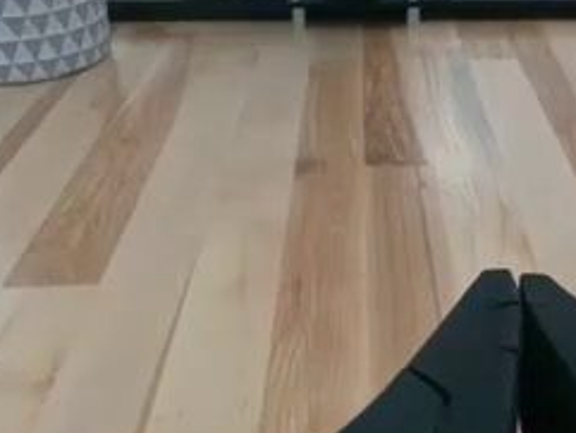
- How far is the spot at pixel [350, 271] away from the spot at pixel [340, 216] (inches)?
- About 2.1 in
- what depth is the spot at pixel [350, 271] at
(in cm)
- About 40.1 cm
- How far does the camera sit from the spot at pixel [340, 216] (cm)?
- About 44.6 cm
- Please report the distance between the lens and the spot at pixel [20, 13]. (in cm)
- About 60.7 cm
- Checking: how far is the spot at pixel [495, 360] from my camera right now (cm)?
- About 7.5 cm
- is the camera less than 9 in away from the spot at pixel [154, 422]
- No
